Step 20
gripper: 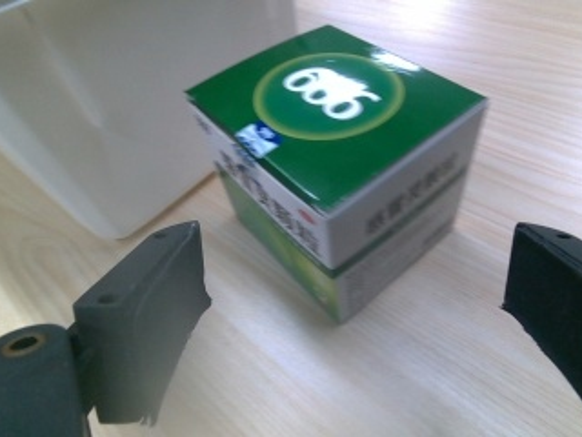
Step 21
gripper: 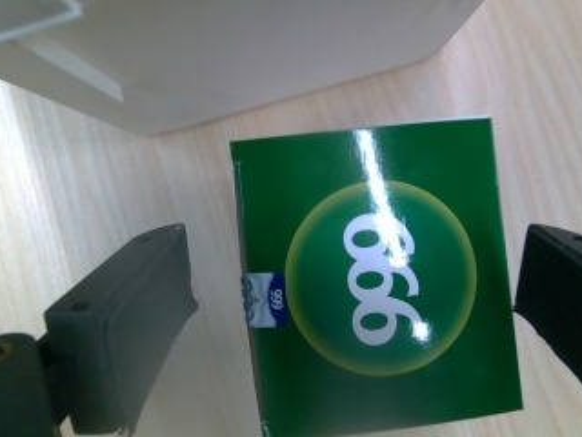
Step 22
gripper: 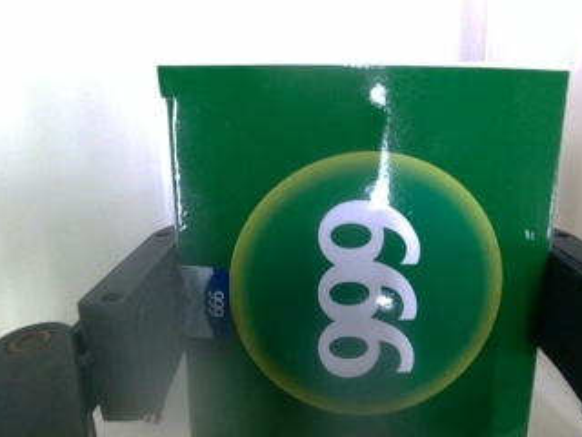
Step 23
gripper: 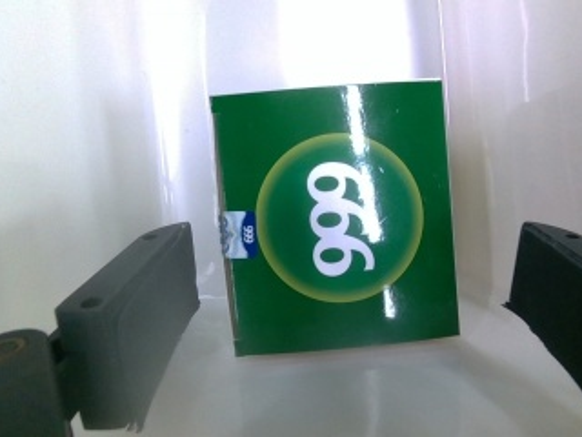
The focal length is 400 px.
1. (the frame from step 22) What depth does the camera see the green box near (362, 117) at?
7.2 centimeters.
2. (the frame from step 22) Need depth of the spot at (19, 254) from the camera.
22.0 centimeters.
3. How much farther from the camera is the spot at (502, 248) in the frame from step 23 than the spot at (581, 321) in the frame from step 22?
14.3 centimeters.
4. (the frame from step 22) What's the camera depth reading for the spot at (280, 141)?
7.4 centimeters.
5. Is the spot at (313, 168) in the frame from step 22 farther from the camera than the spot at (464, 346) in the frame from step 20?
No.
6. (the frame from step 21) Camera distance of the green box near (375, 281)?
11.0 centimeters.
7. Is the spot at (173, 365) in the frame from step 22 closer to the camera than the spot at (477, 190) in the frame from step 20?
Yes.
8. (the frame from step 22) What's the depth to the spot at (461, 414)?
8.0 centimeters.
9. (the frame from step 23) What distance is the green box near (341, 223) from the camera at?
12.6 centimeters.
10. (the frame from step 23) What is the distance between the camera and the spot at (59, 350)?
6.7 centimeters.
